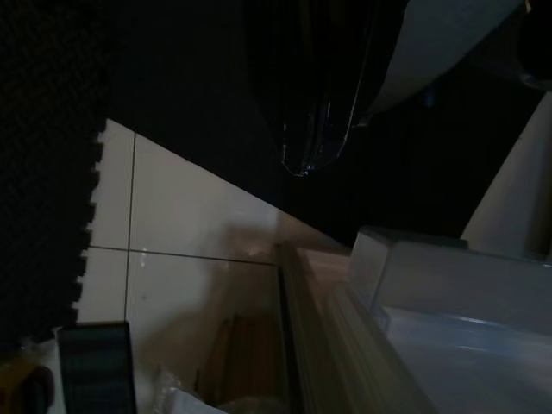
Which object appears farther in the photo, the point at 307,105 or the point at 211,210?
the point at 211,210

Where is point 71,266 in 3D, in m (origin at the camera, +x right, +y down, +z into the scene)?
(-0.403, 0.102, 0.670)

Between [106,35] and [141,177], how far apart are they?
0.254 meters

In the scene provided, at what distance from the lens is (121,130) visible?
0.647 m

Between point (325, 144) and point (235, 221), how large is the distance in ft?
2.037

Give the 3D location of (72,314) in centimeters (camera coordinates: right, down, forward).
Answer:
(-40.7, 20.1, 67.9)

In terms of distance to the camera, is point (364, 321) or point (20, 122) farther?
point (20, 122)

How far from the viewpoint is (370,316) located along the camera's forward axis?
27.4 cm

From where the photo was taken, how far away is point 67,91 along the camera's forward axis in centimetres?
56.3

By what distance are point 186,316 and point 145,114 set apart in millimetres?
418

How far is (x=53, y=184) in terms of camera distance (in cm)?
59.3

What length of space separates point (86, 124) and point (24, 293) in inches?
12.87

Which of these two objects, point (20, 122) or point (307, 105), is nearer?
point (307, 105)

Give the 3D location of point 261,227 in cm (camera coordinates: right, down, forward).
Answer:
(-2.8, 2.7, 70.6)

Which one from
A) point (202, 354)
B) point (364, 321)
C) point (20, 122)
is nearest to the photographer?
point (364, 321)

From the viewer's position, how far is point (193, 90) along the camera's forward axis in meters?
0.644

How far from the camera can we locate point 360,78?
73 millimetres

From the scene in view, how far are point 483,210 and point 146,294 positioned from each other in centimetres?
74.6

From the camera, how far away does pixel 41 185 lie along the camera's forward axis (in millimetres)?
579

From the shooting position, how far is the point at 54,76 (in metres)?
0.541

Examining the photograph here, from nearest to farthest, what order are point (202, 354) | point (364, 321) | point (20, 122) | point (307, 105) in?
point (307, 105) < point (364, 321) < point (20, 122) < point (202, 354)

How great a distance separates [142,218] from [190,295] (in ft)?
0.620

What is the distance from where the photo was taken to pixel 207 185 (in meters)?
0.683
